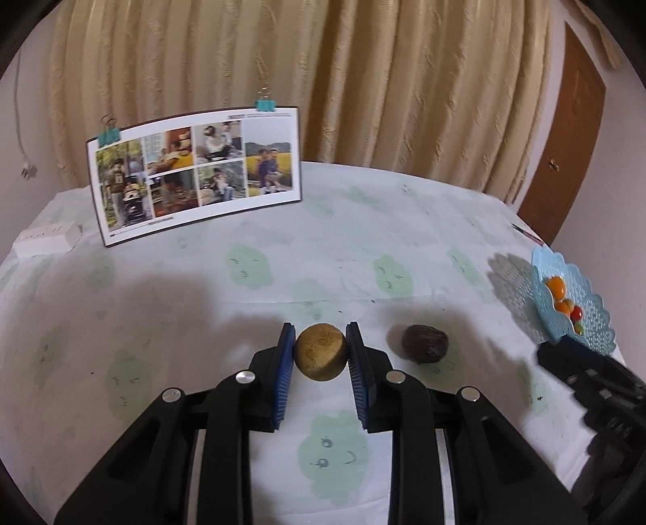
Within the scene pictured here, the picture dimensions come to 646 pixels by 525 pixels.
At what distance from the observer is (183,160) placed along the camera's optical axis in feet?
0.819

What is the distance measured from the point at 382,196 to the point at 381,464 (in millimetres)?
387

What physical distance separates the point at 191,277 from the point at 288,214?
0.517 ft

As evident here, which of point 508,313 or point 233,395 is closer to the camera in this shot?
point 233,395

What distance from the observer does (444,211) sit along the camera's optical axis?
41.2 centimetres

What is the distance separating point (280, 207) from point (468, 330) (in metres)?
0.283

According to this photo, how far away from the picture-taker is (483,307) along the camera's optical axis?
241 mm

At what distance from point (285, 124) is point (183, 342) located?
0.290m

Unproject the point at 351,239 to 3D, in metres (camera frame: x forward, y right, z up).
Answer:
(0.303, 0.039, 0.034)

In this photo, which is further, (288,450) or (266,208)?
(266,208)

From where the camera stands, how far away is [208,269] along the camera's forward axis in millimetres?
232

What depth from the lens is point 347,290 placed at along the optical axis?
237mm

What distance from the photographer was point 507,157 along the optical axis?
81.0 cm

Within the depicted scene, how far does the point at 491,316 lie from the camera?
9.14 inches

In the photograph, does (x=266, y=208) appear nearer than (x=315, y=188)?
Yes

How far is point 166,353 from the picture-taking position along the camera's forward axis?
0.158m

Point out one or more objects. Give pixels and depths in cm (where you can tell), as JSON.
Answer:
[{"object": "basket", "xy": [594, 318]}, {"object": "round tan-brown fruit", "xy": [320, 352], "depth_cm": 10.3}, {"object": "dark brown fruit", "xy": [425, 344], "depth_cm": 17.5}, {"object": "photo board", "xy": [193, 174], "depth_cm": 26.3}, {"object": "white power strip", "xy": [42, 240]}]

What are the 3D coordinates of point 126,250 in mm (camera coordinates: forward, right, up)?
(234, -235, 19)
